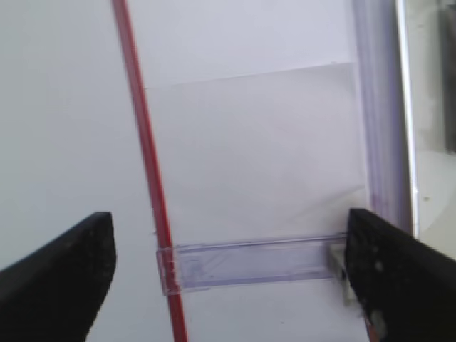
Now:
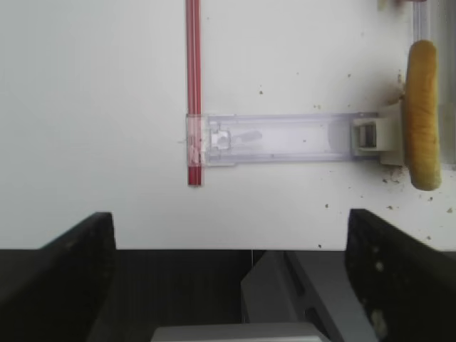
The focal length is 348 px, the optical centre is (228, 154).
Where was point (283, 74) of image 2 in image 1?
out of view
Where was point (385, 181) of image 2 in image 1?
out of view
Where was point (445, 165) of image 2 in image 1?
out of view
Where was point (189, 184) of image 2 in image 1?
out of view
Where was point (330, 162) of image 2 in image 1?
out of view
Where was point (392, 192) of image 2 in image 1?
out of view
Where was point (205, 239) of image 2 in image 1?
out of view
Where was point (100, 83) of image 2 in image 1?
out of view
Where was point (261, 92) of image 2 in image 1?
out of view
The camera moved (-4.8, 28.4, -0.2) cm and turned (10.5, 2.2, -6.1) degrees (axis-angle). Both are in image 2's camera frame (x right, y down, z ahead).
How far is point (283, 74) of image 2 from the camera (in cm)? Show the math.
Match in image 1: out of view, so can't triangulate
Estimated depth ≈ 26.1 cm
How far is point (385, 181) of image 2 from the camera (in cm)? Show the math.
Match in image 1: out of view, so can't triangulate
Estimated depth ≈ 26.0 cm
